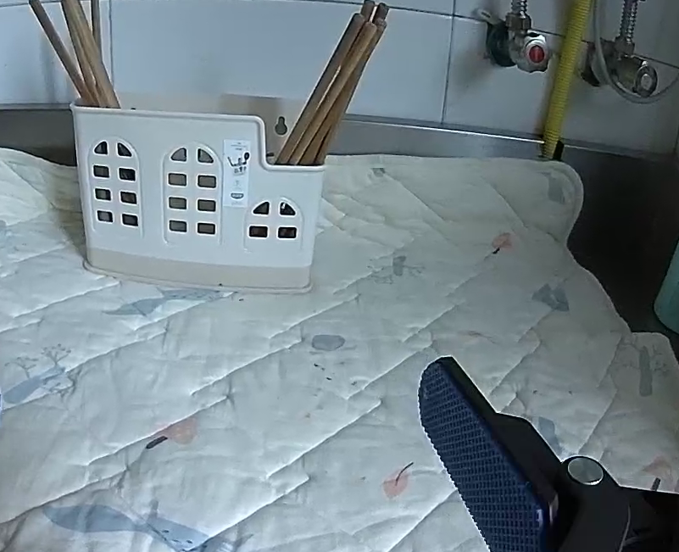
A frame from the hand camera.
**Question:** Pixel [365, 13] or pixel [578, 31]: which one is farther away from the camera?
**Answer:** Pixel [578, 31].

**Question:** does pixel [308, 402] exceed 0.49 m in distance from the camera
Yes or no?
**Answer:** No.

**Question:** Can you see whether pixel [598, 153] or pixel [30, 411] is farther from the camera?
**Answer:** Pixel [598, 153].

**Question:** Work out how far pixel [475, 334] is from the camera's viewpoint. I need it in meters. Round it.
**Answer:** 0.40 m.

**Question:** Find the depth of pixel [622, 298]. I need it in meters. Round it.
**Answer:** 0.48 m.

